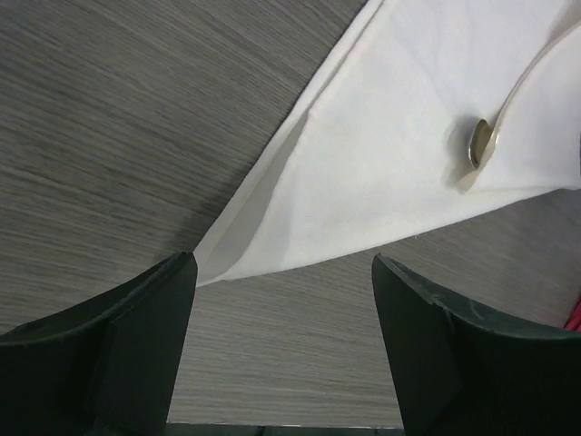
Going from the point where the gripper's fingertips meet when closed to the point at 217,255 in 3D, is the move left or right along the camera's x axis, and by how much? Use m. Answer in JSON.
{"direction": "left", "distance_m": 0.041}

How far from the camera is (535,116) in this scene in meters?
0.349

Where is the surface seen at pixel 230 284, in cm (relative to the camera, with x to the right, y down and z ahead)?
(-3.8, 4.0, 22.2)

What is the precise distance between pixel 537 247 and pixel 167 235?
409 mm

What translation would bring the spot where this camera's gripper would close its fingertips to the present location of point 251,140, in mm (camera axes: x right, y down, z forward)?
(-21, -65, 62)

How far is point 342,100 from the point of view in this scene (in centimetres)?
23.7

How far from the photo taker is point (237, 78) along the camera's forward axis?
0.201m

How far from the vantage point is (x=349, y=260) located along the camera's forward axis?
0.267 m

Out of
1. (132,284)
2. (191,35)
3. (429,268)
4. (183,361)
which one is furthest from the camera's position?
(429,268)

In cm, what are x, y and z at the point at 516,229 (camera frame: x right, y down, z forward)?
(23.8, 1.0, 37.4)

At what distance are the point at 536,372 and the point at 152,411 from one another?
3.82 inches

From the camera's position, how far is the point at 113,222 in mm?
183

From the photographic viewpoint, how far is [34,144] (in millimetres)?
161

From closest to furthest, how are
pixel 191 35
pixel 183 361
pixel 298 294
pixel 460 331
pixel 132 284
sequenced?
1. pixel 460 331
2. pixel 132 284
3. pixel 191 35
4. pixel 183 361
5. pixel 298 294

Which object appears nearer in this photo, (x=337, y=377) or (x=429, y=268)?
(x=337, y=377)

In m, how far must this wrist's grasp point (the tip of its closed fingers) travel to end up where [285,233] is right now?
0.086

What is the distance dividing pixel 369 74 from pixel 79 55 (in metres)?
0.173

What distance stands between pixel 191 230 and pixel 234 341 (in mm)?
81

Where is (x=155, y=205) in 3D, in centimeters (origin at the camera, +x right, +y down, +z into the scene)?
(-7.3, -0.8, 19.2)

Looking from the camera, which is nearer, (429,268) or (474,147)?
(474,147)

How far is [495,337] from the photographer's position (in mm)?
64

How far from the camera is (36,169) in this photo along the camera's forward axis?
0.163 metres

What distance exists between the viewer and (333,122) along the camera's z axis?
23.7cm

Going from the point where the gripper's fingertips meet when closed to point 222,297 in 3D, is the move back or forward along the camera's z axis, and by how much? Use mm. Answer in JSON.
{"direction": "forward", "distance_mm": 72}

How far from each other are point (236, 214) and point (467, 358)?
0.163 meters

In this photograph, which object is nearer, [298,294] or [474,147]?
[298,294]

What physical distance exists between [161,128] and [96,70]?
38mm
